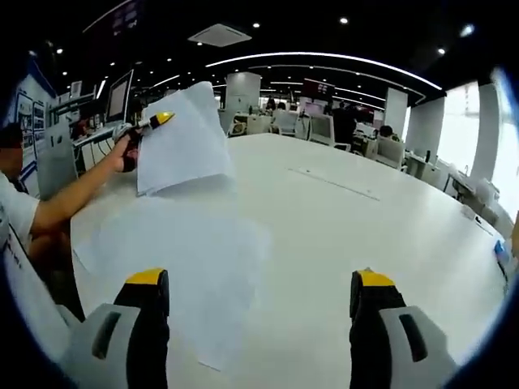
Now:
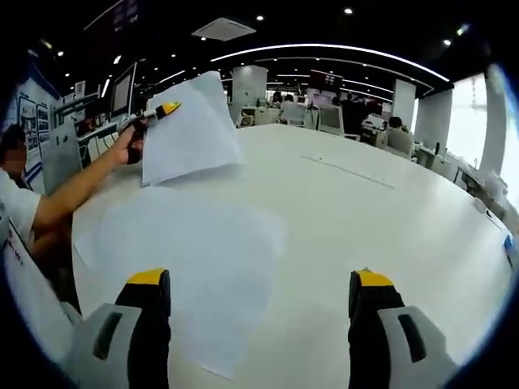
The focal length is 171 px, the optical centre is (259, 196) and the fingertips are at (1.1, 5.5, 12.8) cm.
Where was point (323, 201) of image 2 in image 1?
[309, 214]
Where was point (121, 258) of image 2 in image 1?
[119, 263]
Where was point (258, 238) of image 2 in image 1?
[246, 247]
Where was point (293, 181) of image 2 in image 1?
[280, 194]
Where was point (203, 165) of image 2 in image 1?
[195, 175]
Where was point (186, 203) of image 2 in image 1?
[180, 213]
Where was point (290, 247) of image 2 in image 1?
[276, 257]
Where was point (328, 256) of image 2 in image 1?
[314, 266]
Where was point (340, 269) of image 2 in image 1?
[326, 279]
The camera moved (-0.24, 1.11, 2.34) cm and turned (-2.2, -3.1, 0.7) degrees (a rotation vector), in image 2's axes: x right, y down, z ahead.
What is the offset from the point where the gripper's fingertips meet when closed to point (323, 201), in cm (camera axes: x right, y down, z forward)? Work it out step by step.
In image 1: (309, 214)
Lens distortion: small
Without the rotation = (309, 214) rotated by (2.2, 3.1, -0.7) degrees = (319, 207)
Shift in y = 207 - 201 = 6 px, too small to triangulate
Estimated depth ≈ 27.7 cm
Right of the camera ≈ 11.0 cm
Down from the camera ≈ 0.8 cm
From the fingertips = (right, down, depth) - fingertips = (11.0, 0.8, 27.7) - (1.1, 5.5, 12.8) = (9.9, -4.7, 14.9) cm
Would closing now pinch that exact spot? no
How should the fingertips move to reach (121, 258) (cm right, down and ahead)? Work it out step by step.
In image 1: (119, 263)
Lens distortion: too large to triangulate
Estimated depth ≈ 14.7 cm
Right of the camera ≈ -16.9 cm
Down from the camera ≈ 7.6 cm
From the fingertips = (right, down, depth) - fingertips = (-16.9, 7.6, 14.7) - (1.1, 5.5, 12.8) = (-18.0, 2.1, 1.9) cm
Would closing now pinch that exact spot? no
